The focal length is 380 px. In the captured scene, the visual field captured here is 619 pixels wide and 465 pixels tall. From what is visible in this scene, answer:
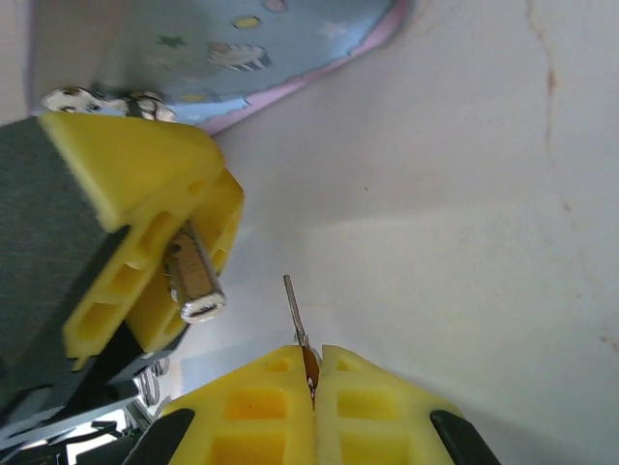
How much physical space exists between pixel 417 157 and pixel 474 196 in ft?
0.06

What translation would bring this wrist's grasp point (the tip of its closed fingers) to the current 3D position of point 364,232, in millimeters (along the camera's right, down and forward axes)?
(15, -34, 19)

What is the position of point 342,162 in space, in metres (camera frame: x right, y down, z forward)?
(0.011, -0.021, 0.117)

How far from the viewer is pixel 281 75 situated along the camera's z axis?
11.9 centimetres

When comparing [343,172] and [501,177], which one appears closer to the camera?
[501,177]

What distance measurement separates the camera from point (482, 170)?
8.2 centimetres

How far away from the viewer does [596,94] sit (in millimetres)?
64

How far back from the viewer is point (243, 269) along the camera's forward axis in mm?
180

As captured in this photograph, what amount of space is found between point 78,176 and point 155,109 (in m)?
0.06

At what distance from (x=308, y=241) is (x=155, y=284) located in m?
0.05

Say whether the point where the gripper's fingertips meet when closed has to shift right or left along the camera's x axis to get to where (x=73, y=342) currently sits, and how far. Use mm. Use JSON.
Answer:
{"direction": "left", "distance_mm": 52}

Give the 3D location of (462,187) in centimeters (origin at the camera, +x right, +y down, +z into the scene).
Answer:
(3.5, -1.0, 8.6)

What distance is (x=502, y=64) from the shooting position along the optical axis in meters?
0.08

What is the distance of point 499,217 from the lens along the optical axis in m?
0.08

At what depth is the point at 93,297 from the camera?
0.08 m

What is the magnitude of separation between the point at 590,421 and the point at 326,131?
9.7 cm

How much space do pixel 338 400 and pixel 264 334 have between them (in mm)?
105

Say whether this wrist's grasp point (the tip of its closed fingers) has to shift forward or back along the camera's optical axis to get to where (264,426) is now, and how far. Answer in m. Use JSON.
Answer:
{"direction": "back", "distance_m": 0.034}

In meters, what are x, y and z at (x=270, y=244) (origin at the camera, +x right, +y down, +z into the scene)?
(-0.015, 0.006, 0.158)

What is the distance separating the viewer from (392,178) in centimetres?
10.2

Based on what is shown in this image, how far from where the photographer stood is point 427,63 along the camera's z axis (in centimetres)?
9.0

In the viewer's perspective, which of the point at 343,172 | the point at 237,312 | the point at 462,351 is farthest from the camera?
the point at 237,312

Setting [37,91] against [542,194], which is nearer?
[542,194]

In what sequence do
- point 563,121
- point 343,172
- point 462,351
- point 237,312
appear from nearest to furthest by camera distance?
point 563,121 < point 462,351 < point 343,172 < point 237,312

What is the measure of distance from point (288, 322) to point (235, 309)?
1.96 inches

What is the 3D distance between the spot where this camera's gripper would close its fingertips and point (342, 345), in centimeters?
3.4

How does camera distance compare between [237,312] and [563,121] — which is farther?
[237,312]
